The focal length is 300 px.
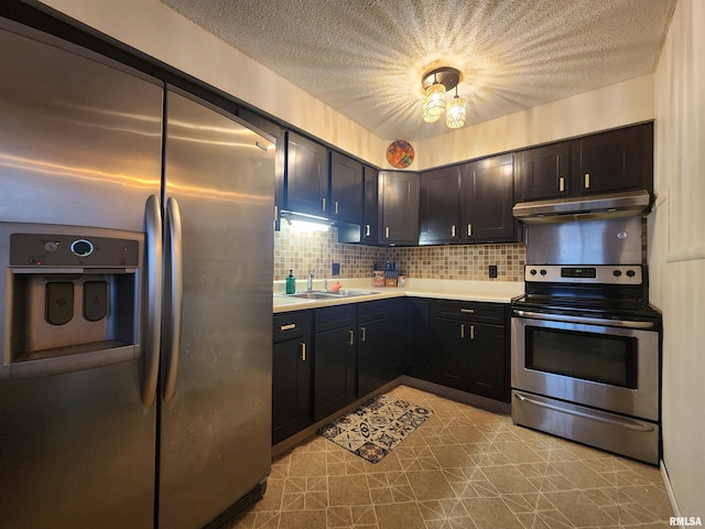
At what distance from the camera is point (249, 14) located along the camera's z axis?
1580 mm

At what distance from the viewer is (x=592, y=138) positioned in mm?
2309

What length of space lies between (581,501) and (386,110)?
2.82m

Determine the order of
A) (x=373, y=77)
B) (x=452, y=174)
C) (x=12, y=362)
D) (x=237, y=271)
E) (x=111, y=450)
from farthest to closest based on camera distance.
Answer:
(x=452, y=174), (x=373, y=77), (x=237, y=271), (x=111, y=450), (x=12, y=362)

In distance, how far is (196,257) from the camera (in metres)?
1.15

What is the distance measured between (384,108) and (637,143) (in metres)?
1.85

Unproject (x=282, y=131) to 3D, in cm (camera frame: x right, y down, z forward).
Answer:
(-50, -95, 217)

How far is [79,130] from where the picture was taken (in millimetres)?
864

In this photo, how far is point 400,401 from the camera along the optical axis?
2.56 meters

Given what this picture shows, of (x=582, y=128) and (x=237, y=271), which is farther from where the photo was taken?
(x=582, y=128)

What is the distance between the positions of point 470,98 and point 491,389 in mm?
2294

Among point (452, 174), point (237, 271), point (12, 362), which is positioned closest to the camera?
point (12, 362)

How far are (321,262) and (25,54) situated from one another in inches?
89.7

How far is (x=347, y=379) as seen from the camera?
2.29 m

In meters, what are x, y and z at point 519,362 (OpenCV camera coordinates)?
(1.24, 0.72, 2.24)

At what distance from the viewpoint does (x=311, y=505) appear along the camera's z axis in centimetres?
144

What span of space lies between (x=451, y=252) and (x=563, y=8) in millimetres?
2091

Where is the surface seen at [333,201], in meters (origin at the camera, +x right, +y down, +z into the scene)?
(-0.17, -0.55, 2.61)

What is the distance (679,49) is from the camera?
57.4 inches

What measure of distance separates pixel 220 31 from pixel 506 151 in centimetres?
232

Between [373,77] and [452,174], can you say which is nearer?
[373,77]

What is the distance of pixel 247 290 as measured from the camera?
1355 millimetres

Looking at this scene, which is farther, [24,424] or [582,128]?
[582,128]
